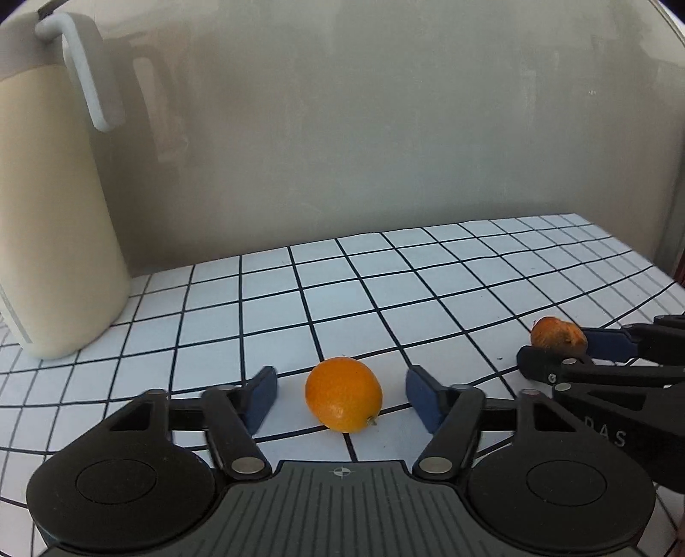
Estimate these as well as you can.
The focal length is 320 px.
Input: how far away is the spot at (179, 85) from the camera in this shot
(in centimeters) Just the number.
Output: 21
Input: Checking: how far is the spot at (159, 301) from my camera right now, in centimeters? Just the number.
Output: 23
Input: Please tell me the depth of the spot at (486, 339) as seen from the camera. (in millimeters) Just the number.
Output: 192
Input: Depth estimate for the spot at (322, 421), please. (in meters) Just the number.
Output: 0.14
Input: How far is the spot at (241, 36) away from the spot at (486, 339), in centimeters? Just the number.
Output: 31
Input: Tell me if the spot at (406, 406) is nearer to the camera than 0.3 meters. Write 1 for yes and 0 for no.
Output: 1
